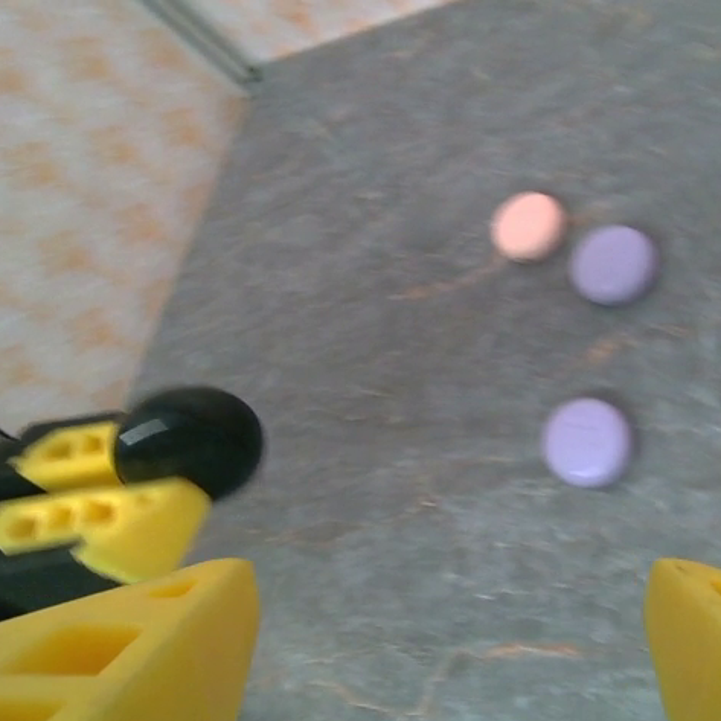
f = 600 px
**Is the lilac puck near 586,435 narrower than 0.097 m or not?**
Yes

**In this photo, which way must the pink round puck near 528,224 travel vertically to reach the lilac puck near 586,435: up or down?**
down

**Can you tell me if the pink round puck near 528,224 is narrow enough for a gripper that opens to 0.072 m?**
Yes

